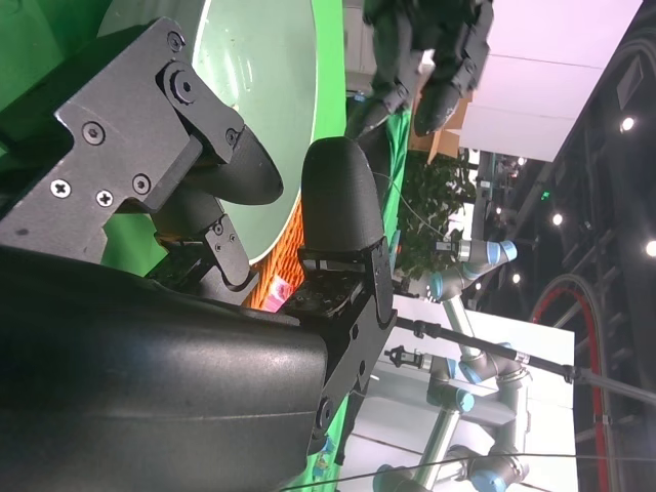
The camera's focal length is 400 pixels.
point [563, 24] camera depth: 2.07 metres.
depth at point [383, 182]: 1.18 metres.
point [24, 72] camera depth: 0.18 metres.
